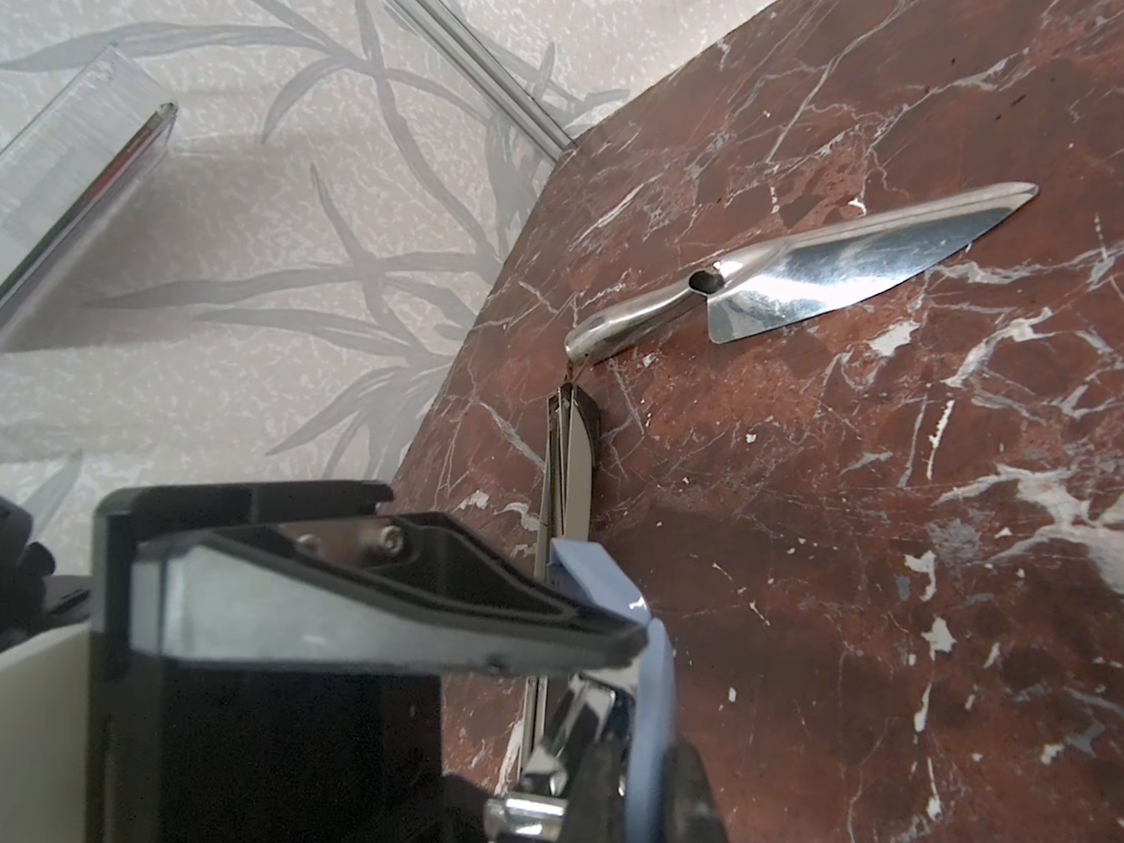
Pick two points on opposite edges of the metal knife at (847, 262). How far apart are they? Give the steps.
Real size ≈ 27.8 cm
Edge pixels: (565, 344), (1006, 216)
Apparent size = √((1006 − 565)² + (344 − 216)²) = 459 px
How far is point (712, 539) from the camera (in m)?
0.293
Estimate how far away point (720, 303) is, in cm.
34.6
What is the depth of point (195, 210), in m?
0.618
